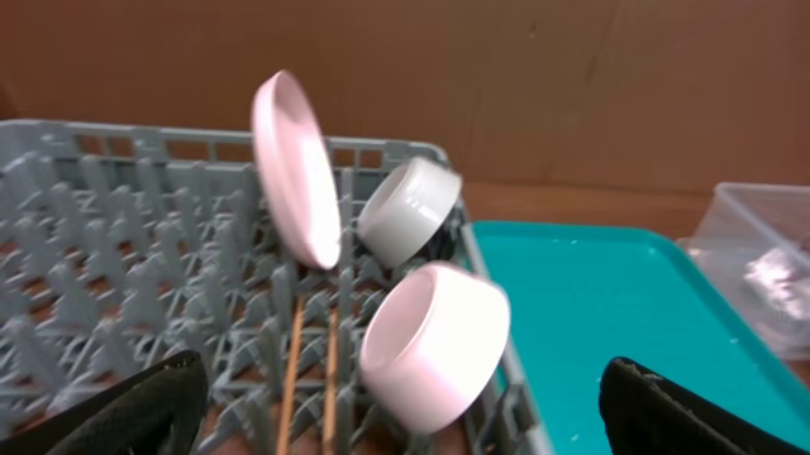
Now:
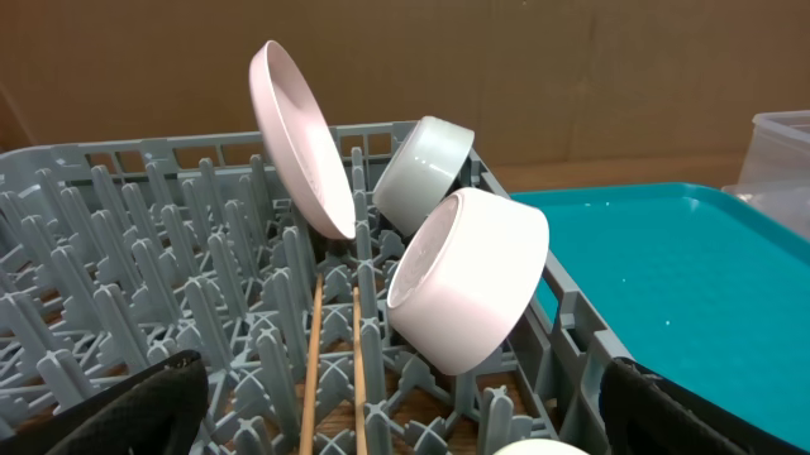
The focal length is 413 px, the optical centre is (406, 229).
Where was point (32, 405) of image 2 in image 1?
[27, 410]
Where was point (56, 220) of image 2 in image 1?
[39, 194]
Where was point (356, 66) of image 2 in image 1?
[356, 72]
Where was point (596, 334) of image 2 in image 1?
[528, 433]
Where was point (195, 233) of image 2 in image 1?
[182, 232]
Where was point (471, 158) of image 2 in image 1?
[456, 206]
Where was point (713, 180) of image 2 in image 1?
[674, 226]
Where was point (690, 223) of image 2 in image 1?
[642, 273]
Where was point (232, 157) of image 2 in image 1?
[224, 151]
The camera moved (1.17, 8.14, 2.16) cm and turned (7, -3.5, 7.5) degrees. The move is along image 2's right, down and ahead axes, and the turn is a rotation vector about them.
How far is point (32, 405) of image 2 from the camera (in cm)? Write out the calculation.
Same point in image 1: (27, 410)
Lens distortion: small
With the camera's turn undone = (27, 410) rotated by (-7, 3.5, -7.5) degrees = (77, 511)
Parallax in y = 511 − 405 = 106 px
Pixels from centre = 511 − 229 = 282 px
Depth = (focal length × move down − pixels from centre × move ahead) / parallax = (413 × 8.14 − 282 × 2.16) / 106 = (3361.82 − 609.12) / 106 = 2752.7 / 106 = 26.0 cm
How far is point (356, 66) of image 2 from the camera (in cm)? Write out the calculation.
Same point in image 1: (356, 72)
Lens distortion: small
With the camera's turn undone = (356, 72) rotated by (-7, 3.5, -7.5) degrees = (367, 134)
Parallax in y = 134 − 66 = 68 px
Pixels from centre = 134 − 229 = -95 px
Depth = (focal length × move down − pixels from centre × move ahead) / parallax = (413 × 8.14 − (-95) × 2.16) / 68 = (3361.82 − (-205.2)) / 68 = 3567.02 / 68 = 52.5 cm
